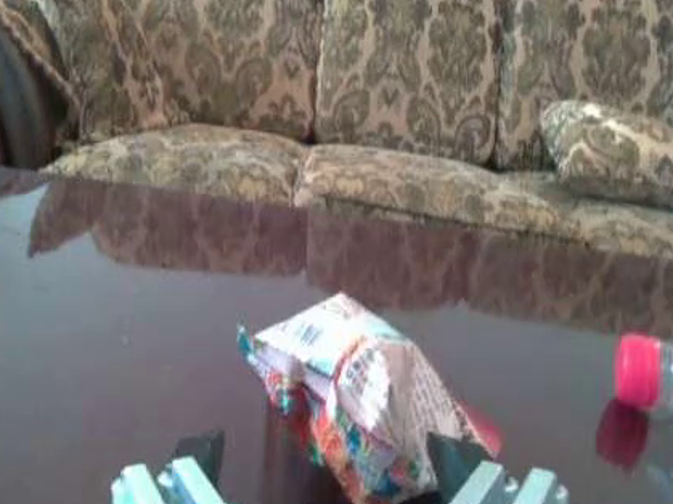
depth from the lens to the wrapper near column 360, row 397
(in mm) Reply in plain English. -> From the viewpoint of this photo, the wrapper near column 360, row 397 is 233 millimetres away.
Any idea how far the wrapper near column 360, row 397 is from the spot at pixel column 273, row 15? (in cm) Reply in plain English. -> Going straight from the wrapper near column 360, row 397 to the spot at pixel column 273, row 15 covers 142.6 centimetres.
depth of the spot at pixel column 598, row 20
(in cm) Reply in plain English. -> The spot at pixel column 598, row 20 appears at a camera distance of 153.5 centimetres.
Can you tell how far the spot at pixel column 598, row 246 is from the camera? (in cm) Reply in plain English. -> From the viewpoint of this photo, the spot at pixel column 598, row 246 is 103.1 centimetres away.
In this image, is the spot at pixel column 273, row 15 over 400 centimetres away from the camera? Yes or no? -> no
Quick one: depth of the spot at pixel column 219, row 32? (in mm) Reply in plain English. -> Seen from the camera, the spot at pixel column 219, row 32 lies at a depth of 1513 millimetres.
